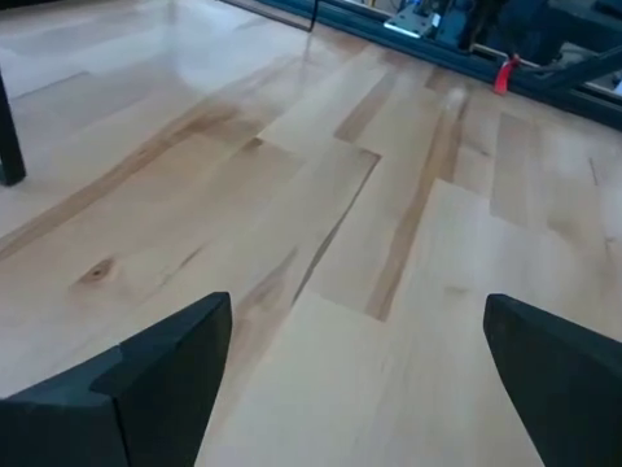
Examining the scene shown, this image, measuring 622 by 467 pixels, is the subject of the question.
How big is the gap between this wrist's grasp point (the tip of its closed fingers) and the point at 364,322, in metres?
0.094

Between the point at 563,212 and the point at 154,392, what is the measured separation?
33.5cm

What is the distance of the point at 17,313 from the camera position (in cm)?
16.8

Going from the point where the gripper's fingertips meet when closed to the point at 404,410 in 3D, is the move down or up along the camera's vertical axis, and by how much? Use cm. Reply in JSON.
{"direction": "down", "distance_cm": 5.2}

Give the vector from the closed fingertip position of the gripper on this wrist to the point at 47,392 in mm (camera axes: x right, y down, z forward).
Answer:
(-50, 2, -49)

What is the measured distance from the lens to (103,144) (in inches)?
10.29

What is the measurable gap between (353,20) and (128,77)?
322 mm

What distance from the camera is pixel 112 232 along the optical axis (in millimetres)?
210

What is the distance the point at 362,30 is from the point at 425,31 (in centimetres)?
8.2

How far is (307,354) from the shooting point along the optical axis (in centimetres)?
18.1

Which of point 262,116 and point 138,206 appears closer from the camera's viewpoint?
point 138,206

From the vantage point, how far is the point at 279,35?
0.481m

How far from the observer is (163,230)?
0.716 feet

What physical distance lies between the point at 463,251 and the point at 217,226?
14.8cm

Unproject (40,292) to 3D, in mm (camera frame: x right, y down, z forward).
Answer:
(-113, 25, 177)

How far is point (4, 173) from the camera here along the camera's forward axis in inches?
8.76

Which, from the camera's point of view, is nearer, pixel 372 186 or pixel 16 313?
pixel 16 313

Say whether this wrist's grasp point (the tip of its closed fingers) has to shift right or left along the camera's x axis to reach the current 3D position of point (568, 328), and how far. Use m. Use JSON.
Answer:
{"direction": "right", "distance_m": 0.037}

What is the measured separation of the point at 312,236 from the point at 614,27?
80.1cm

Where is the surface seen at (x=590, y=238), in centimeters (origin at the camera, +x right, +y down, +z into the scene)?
(20.4, 0.3, 29.8)

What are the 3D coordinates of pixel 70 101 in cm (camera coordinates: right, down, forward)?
(-16.4, -9.0, 29.0)

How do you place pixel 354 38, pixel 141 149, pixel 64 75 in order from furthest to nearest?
pixel 354 38, pixel 64 75, pixel 141 149

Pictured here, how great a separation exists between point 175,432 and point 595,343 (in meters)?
0.078

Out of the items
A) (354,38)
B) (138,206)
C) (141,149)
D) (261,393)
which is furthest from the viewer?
(354,38)

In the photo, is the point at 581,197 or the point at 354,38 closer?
the point at 581,197

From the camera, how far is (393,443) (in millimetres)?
159

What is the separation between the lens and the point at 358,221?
0.843ft
